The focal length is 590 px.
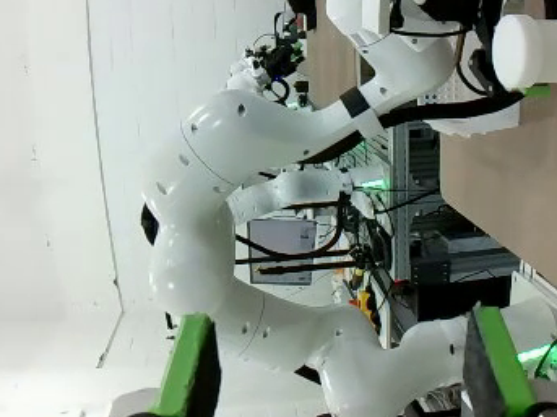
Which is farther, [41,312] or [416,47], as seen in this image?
[41,312]

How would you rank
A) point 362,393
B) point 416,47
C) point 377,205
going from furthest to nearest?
point 377,205
point 362,393
point 416,47

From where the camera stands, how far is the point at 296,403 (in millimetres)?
3787

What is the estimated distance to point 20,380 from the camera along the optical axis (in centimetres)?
396.6

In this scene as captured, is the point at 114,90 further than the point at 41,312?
No

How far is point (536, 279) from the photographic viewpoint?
0.93 m

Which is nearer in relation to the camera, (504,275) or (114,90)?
(504,275)

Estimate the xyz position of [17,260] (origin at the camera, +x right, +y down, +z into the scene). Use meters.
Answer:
(-2.232, 0.458, 4.689)

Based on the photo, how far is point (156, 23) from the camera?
4.31 metres

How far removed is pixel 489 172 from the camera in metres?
0.82

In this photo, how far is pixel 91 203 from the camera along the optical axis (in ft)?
15.24

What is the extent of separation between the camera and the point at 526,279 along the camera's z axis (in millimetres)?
960

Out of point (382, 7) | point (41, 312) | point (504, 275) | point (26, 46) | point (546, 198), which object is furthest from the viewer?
point (41, 312)

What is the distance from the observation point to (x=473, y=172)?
877mm

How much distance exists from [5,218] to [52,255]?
0.51 m

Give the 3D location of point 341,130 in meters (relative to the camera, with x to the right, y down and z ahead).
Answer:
(0.071, -0.087, 0.652)

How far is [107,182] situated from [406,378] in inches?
161.96

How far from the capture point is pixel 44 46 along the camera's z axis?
13.926 ft

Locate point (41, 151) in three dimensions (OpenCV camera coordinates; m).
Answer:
(-1.914, -0.439, 4.476)

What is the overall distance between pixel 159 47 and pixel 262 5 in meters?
0.86

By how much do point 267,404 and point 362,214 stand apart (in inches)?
87.22

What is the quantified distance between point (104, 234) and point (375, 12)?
450.4 centimetres

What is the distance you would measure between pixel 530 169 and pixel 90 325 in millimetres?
4569
